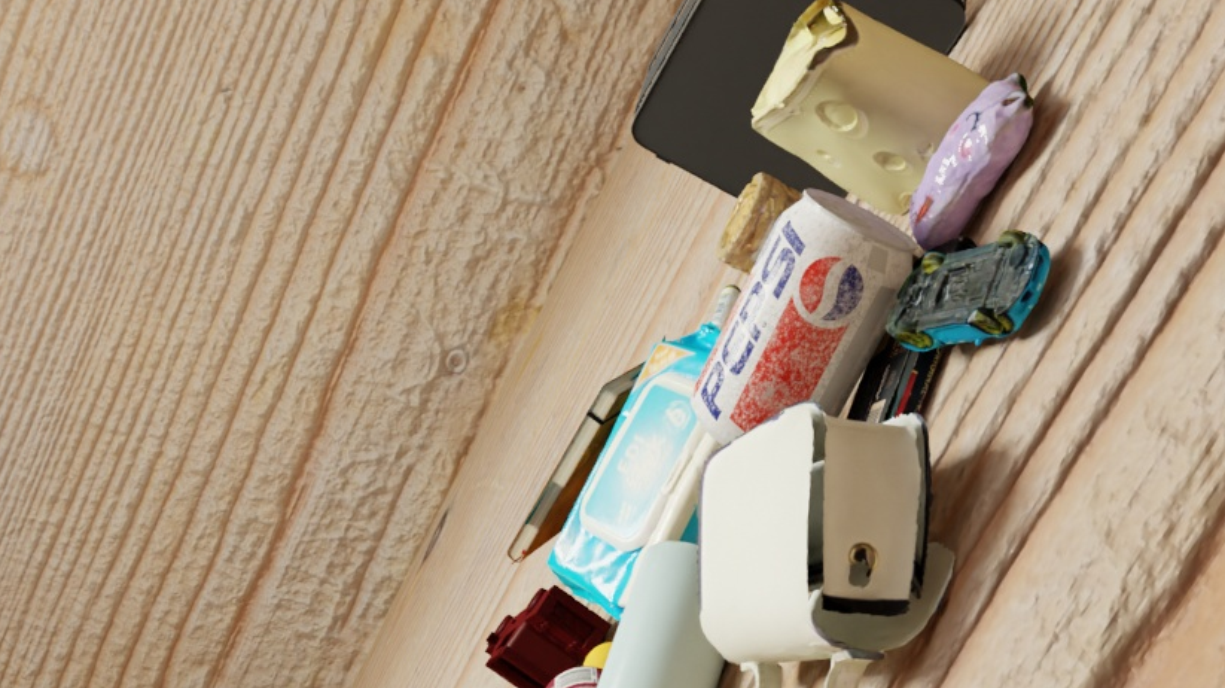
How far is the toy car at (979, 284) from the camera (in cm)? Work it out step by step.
Edge pixels: (889, 316), (1049, 273)
Actual span ≈ 7.8 cm
Span in the image = √((1049 − 889)² + (316 − 273)²) = 166 px
Focal length ≈ 1370 px
Depth = focal length × actual span ÷ span in the image = 1370 × 7.8 ÷ 166 = 64.4 cm
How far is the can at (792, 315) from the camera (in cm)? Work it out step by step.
Edge pixels: (846, 198), (727, 443)
Actual span ≈ 14.6 cm
Span in the image = √((846 − 727)² + (443 − 198)²) = 272 px
Depth = focal length × actual span ÷ span in the image = 1370 × 14.6 ÷ 272 = 73.5 cm
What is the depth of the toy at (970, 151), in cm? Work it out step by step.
Edge pixels: (1025, 80), (914, 239)
Actual span ≈ 10.4 cm
Span in the image = √((1025 − 914)² + (239 − 80)²) = 194 px
Depth = focal length × actual span ÷ span in the image = 1370 × 10.4 ÷ 194 = 73.4 cm
